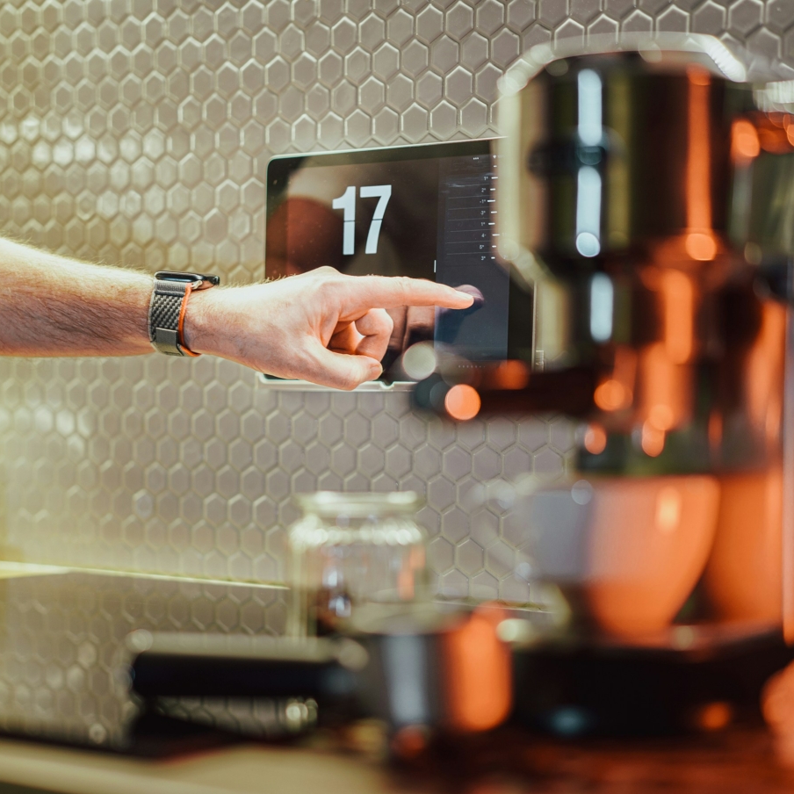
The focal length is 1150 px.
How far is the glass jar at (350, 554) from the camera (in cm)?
90.5
